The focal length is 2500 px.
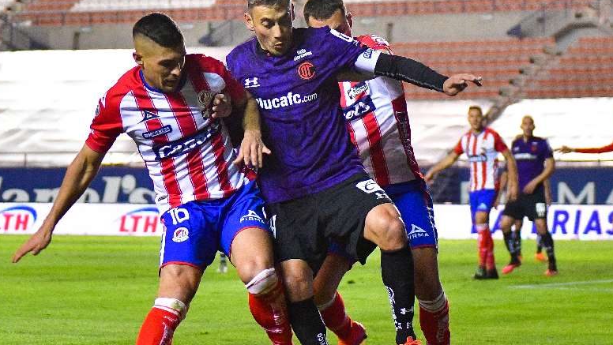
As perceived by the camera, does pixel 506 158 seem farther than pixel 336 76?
Yes

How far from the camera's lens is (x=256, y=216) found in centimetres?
1061

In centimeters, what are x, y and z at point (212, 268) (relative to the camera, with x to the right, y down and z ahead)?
(-127, 129, 3355)

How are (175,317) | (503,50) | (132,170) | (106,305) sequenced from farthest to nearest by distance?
(503,50) > (132,170) > (106,305) > (175,317)

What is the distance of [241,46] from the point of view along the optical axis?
11466 millimetres

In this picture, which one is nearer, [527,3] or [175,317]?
[175,317]

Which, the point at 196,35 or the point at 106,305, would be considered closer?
the point at 106,305

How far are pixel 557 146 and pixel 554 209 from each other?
9.03 m

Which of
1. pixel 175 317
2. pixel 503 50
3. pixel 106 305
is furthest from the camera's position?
pixel 503 50

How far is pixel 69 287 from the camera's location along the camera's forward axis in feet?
87.7

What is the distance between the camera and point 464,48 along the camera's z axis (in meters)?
64.5

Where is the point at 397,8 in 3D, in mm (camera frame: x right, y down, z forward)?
(2475, -4457, 67915)

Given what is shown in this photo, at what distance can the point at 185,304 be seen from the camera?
10.3 metres

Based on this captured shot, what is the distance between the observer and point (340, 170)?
36.3ft

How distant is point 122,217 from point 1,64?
58.7 ft

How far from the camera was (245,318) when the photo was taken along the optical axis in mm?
20241

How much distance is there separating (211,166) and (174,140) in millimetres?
208

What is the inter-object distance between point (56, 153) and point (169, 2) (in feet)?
53.5

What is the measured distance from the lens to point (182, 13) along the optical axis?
236 ft

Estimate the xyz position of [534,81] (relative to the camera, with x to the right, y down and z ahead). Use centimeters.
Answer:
(565, -225, 6202)

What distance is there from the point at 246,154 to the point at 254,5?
0.73 metres

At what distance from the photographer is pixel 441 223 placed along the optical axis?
49743mm

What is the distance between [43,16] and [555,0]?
1604 cm
